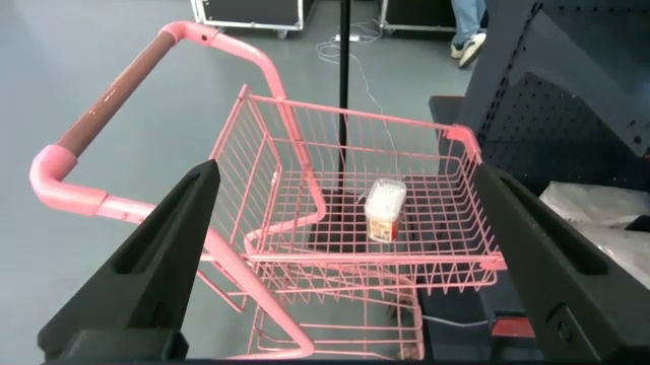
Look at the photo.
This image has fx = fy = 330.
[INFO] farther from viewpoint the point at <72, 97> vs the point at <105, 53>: The point at <105, 53>.
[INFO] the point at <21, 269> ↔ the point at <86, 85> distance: 1.2 metres.
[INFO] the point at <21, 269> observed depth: 1.2 metres.
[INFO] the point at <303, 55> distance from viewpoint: 2.2 metres.
